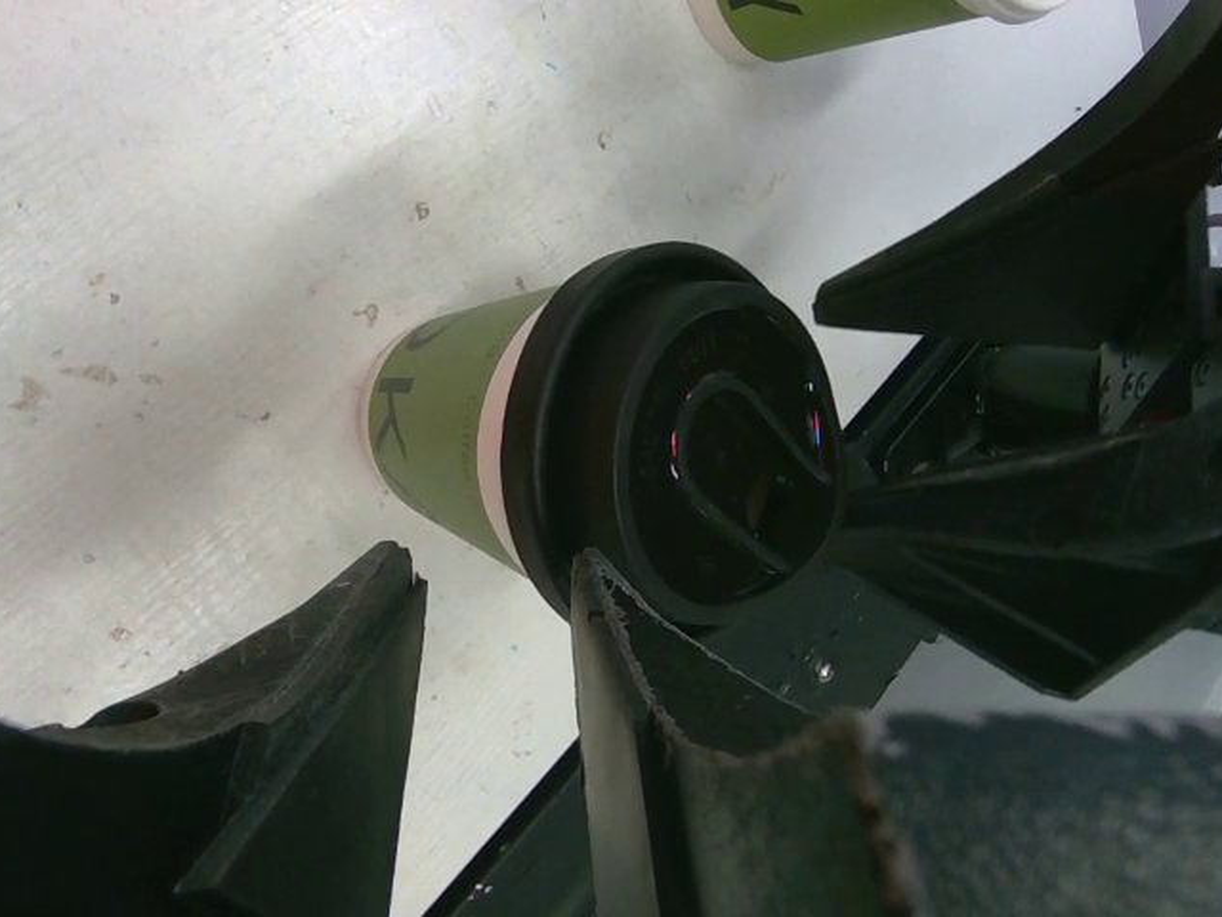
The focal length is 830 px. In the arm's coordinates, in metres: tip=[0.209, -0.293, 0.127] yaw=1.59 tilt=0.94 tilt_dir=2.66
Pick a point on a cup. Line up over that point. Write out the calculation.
Cup: pixel (598, 415)
Where the gripper would land: (285, 490)
Offset right in the picture ≈ 0.020 m
Offset up in the picture ≈ 0.027 m
Picture right, in the arm's axes = (cos(yaw), sin(yaw)) = (cos(1.59), sin(1.59)) = (-0.019, 1.000)
Picture up, in the arm's axes = (-sin(yaw), cos(yaw)) = (-1.000, -0.019)
Move = offset right × picture right + offset up × picture up = 0.020 × (-0.019, 1.000) + 0.027 × (-1.000, -0.019) = (-0.027, 0.019) m
New position = tip + move = (0.209, -0.293) + (-0.027, 0.019) = (0.182, -0.274) m
Distance to move = √((-0.027)² + 0.019²) = 0.033 m
Already lined up (within 0.02 m)? 0.033 ≥ 0.02, so no
